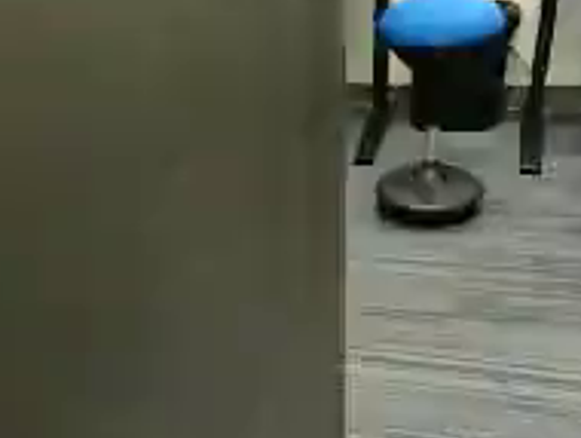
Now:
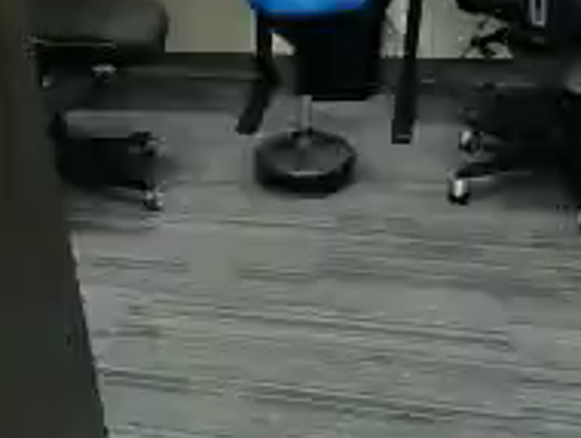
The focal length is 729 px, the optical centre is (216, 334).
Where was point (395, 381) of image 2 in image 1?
[546, 432]
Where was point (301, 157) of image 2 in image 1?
[426, 190]
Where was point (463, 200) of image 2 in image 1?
out of view
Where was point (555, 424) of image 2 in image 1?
out of view
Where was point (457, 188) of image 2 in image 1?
out of view
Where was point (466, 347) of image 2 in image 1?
out of view
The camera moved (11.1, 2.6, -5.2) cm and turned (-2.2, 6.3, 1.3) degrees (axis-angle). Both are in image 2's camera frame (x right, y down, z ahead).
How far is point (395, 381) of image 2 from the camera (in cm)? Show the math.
Match in image 1: (546, 432)
Lens distortion: small
Corrected for the turn = (546, 432) rotated by (2.2, -6.3, -1.3) degrees = (454, 394)
Shift in x = 454 - 395 = 59 px
Pixels from centre = 454 - 216 = 238 px
Depth = (focal length * move right - pixels from centre * move ahead) / shift = (729 * 11.1 - 238 * (-5.2)) / 59 = (8091.9 - (-1237.6)) / 59 = 9329.5 / 59 = 158.1 cm
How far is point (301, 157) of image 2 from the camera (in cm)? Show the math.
Match in image 1: (426, 190)
Lens distortion: small
Corrected for the turn = (426, 190) rotated by (2.2, -6.3, -1.3) degrees = (339, 161)
Shift in x = 339 - 301 = 38 px
Pixels from centre = 339 - 216 = 123 px
Depth = (focal length * move right - pixels from centre * move ahead) / shift = (729 * 11.1 - 123 * (-5.2)) / 38 = (8091.9 - (-639.6)) / 38 = 8731.5 / 38 = 229.8 cm
